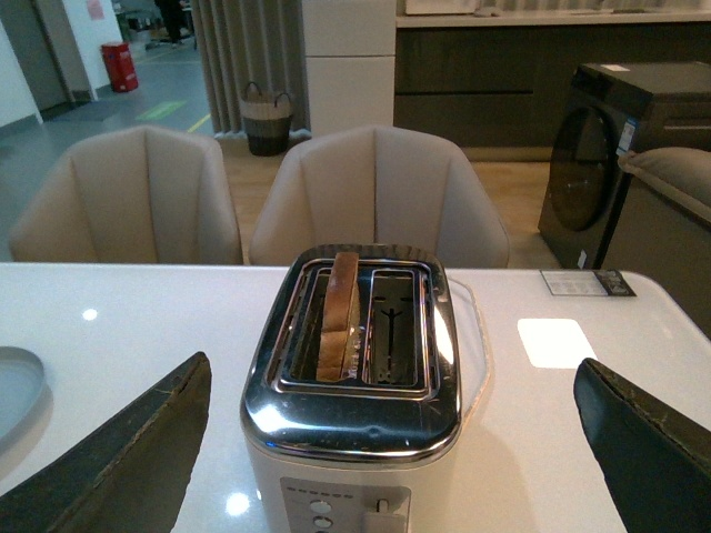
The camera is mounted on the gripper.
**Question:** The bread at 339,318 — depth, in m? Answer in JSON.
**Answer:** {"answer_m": 0.326}

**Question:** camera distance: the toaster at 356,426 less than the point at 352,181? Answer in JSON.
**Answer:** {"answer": true}

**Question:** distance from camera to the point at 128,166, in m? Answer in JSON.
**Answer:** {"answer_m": 0.952}

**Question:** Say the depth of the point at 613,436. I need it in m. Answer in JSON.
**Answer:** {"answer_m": 0.086}

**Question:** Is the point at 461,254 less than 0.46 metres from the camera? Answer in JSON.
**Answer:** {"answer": false}

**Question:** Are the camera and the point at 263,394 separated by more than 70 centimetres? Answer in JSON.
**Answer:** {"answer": false}

